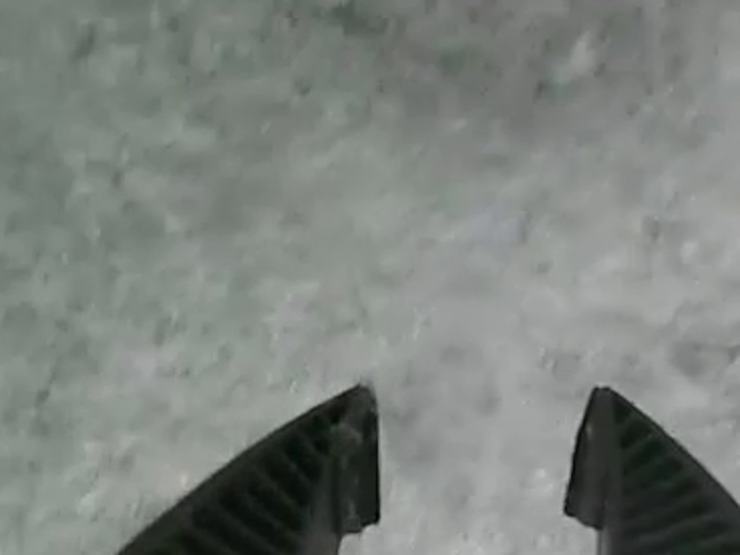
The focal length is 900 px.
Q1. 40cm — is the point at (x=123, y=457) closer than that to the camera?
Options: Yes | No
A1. Yes

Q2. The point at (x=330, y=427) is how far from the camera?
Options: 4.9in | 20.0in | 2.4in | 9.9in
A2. 4.9in

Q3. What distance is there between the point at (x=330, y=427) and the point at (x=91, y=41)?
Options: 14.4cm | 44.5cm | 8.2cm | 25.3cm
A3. 8.2cm

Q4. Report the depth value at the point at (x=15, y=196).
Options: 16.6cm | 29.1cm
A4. 16.6cm

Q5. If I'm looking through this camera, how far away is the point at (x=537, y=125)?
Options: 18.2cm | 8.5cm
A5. 18.2cm

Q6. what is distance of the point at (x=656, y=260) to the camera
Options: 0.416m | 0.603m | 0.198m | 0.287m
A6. 0.198m

